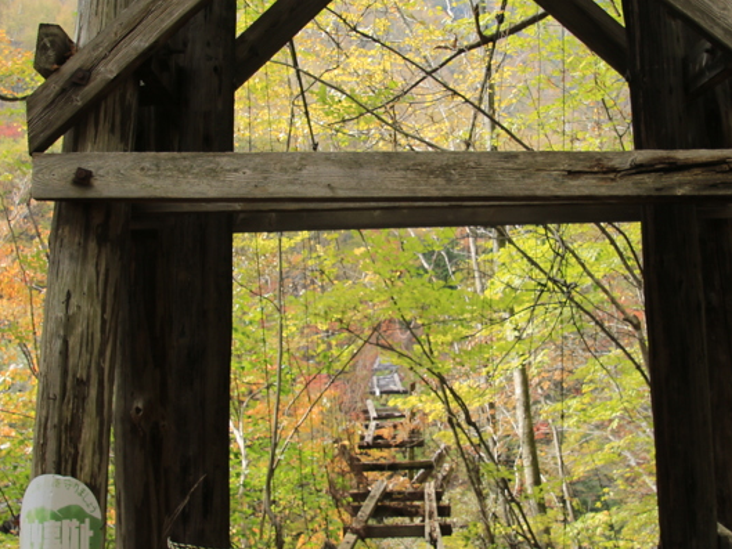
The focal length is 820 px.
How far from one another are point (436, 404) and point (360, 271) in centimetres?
141

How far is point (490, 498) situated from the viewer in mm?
10059

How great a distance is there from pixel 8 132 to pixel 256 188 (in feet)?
54.9

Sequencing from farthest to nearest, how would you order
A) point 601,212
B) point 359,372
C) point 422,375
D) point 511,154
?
point 359,372, point 422,375, point 601,212, point 511,154

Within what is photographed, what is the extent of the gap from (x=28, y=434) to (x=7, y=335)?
163 cm

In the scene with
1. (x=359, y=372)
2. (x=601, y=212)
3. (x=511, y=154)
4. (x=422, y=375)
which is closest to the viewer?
(x=511, y=154)

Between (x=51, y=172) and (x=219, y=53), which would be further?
(x=219, y=53)

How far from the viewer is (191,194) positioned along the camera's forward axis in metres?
2.46

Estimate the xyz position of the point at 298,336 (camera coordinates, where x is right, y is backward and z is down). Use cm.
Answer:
(-60, -738, 55)

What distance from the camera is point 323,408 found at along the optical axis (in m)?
7.43

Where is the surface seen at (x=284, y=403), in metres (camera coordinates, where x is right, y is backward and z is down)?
(-0.81, -8.33, 1.29)

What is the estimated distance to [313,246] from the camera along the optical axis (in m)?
7.19

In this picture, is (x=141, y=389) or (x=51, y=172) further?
(x=141, y=389)

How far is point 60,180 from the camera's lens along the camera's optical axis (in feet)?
8.02

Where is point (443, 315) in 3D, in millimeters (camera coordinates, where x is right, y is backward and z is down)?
(610, -6428, 323)

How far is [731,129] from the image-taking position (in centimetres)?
306

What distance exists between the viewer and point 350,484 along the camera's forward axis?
896 centimetres

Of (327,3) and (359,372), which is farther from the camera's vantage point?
(359,372)

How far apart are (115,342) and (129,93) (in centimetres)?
83

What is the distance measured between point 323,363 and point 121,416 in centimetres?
402

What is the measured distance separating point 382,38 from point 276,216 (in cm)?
391

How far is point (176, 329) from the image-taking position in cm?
331

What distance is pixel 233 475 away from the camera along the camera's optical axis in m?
8.46
